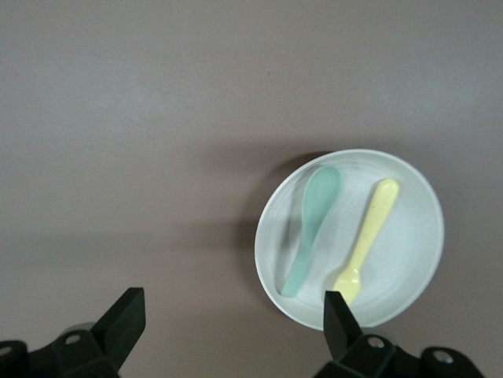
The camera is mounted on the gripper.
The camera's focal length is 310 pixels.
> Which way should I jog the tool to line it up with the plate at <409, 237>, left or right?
Should be right.
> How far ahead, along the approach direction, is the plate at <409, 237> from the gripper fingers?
Looks like 0.174 metres.
